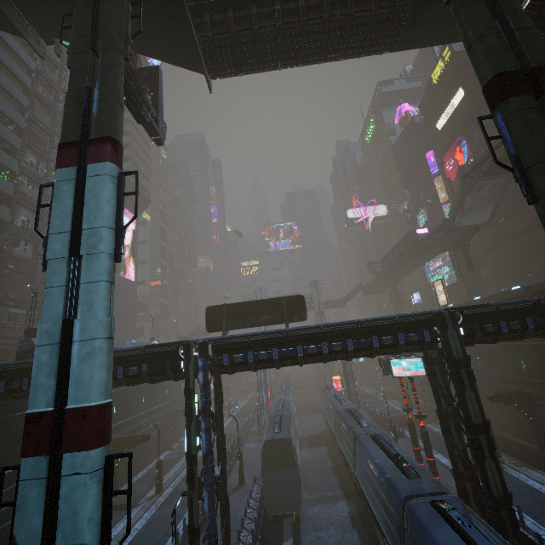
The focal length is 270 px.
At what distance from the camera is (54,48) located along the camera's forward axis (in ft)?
67.8

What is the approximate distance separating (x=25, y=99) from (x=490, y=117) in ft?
152

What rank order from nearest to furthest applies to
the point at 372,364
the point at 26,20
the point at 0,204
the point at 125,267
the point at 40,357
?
the point at 40,357 < the point at 26,20 < the point at 0,204 < the point at 125,267 < the point at 372,364

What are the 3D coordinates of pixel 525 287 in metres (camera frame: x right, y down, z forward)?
(23.30, 1.37, 25.06)

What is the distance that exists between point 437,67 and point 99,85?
5912 centimetres

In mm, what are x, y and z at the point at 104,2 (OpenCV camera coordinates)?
(-7382, -11867, 11961)

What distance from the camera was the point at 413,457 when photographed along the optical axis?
25.5 metres

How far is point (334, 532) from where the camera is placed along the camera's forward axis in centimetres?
1836

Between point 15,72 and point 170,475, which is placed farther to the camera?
point 15,72

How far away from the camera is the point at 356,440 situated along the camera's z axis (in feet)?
63.1

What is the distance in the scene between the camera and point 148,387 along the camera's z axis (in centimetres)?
3369

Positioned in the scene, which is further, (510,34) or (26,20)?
(26,20)

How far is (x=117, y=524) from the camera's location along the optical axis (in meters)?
20.4

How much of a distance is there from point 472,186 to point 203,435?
35961 mm

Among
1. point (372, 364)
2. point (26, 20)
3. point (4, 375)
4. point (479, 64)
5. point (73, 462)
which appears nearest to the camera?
point (73, 462)

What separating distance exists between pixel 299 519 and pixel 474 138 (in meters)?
50.6

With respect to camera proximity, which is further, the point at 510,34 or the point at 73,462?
the point at 510,34

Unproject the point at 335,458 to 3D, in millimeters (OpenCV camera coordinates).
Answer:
(7013, 20570, 30125)

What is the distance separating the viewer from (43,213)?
34406 mm

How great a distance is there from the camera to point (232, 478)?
2581 cm

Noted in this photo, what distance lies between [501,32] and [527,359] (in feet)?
89.1

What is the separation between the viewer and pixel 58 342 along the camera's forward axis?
26.3ft

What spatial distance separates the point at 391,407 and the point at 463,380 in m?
36.5
